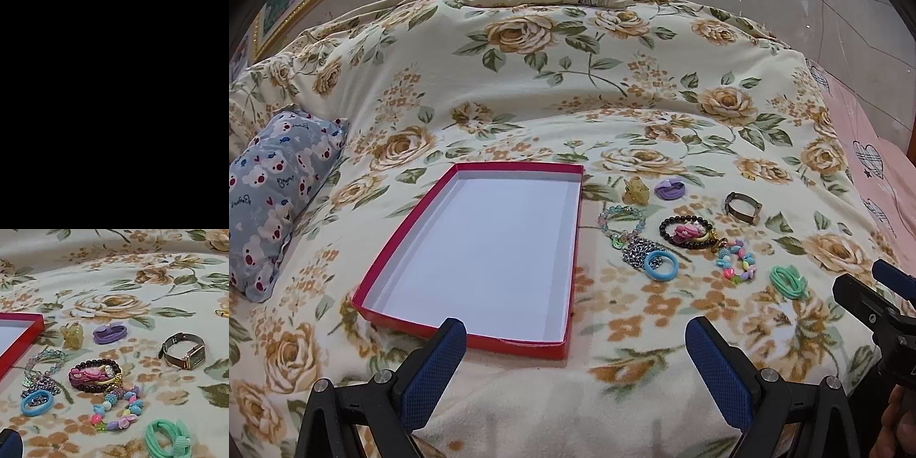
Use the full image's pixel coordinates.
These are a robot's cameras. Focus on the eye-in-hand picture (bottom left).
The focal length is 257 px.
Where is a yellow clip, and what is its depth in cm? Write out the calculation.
Position in the image: (72, 334)
Edges: (70, 323), (74, 349)
Span in pixels = √((74 − 70)² + (349 − 323)²) = 26 px
True span ≈ 4.1 cm
Distance = focal length × true span ÷ span in pixels = 257 × 4.1 ÷ 26 = 40.5 cm
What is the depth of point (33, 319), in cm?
44.1
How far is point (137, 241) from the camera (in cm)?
62.1
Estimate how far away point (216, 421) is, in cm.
22.9
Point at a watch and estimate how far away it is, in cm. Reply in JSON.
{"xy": [183, 353], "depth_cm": 33.4}
